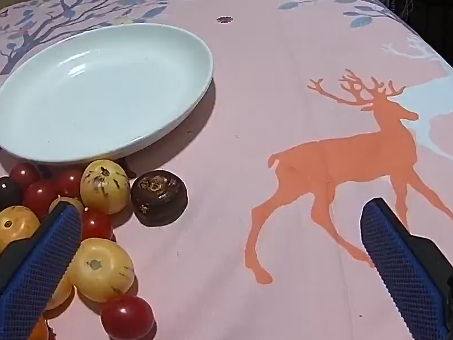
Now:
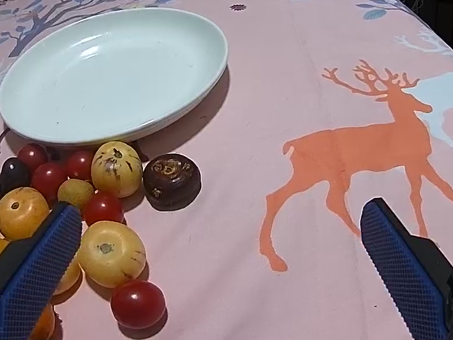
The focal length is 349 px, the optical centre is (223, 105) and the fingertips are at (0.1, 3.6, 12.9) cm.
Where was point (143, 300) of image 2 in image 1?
[132, 314]
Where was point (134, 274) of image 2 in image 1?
[123, 289]
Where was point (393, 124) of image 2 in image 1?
[379, 134]
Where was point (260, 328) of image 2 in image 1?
[248, 339]
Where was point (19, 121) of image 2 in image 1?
[10, 140]
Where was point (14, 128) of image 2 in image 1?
[6, 147]
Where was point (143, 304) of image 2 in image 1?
[132, 318]
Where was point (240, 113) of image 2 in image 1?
[227, 127]
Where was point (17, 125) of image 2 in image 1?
[9, 144]
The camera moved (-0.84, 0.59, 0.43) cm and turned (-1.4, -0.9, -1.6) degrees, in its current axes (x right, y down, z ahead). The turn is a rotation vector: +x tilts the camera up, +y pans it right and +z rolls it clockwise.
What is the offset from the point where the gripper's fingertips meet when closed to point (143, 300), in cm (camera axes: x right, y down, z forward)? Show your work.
In image 1: (132, 314)
Lens distortion: too large to triangulate
Depth by eye ≈ 16.3 cm
Right of the camera ≈ -4.3 cm
Down from the camera ≈ 10.5 cm
From the fingertips = (right, down, depth) - fingertips = (-4.3, 10.5, 16.3) - (0.1, 3.6, 12.9) = (-4.4, 6.9, 3.4) cm
If I closed now, would that point be between the fingertips? no
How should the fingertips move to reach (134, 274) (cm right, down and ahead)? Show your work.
In image 1: (123, 289)
Lens distortion: too large to triangulate
Depth by eye ≈ 18.2 cm
Right of the camera ≈ -5.2 cm
Down from the camera ≈ 9.9 cm
From the fingertips = (right, down, depth) - fingertips = (-5.2, 9.9, 18.2) - (0.1, 3.6, 12.9) = (-5.3, 6.3, 5.3) cm
If I closed now, would that point be between the fingertips? no
